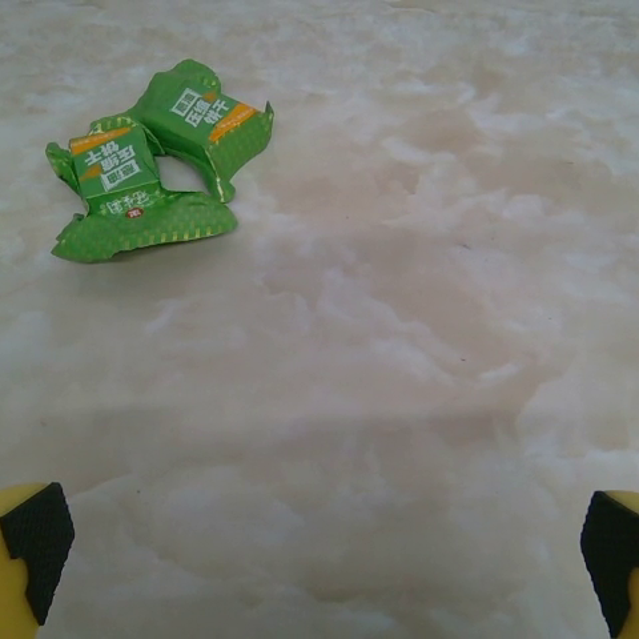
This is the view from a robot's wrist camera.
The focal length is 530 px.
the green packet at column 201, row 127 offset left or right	left 5.4 centimetres
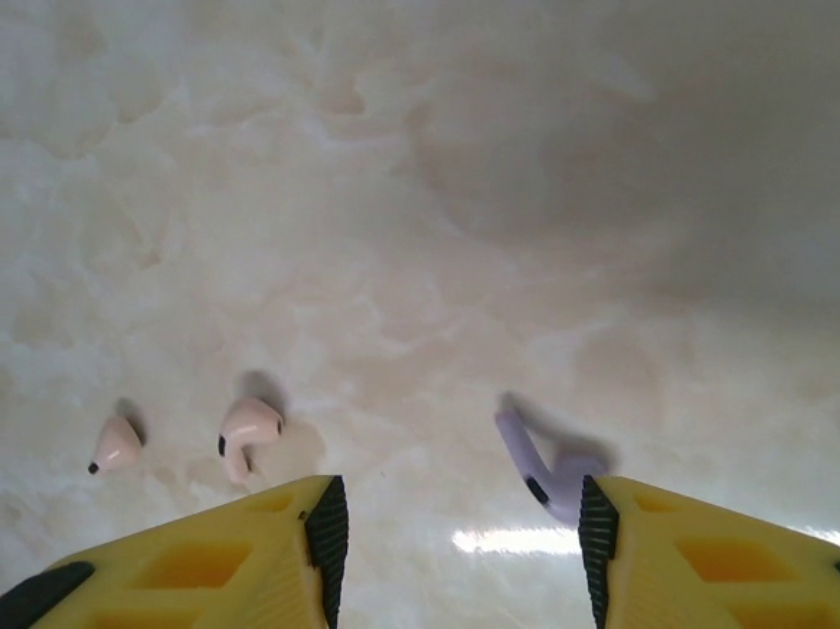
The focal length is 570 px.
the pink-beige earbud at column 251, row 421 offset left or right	left 6.1 centimetres
